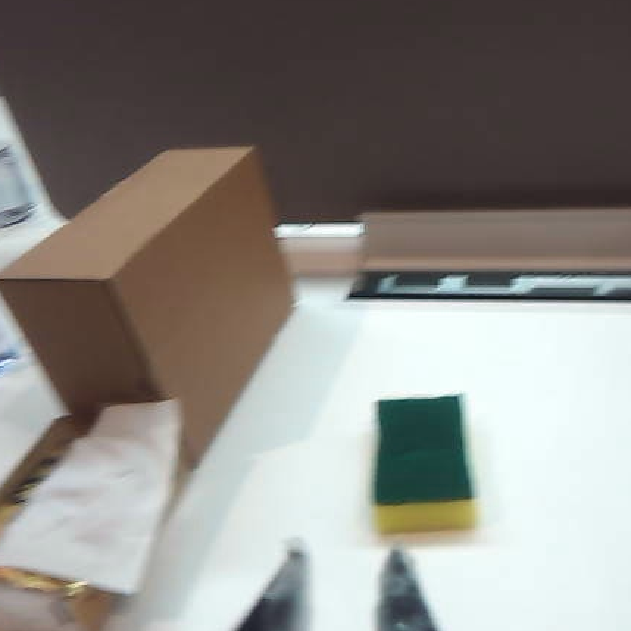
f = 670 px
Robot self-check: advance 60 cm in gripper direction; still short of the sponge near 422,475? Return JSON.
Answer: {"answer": false}
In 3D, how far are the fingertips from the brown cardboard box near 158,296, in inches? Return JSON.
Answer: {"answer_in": 16.1}
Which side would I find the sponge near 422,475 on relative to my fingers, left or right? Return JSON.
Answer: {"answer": "right"}
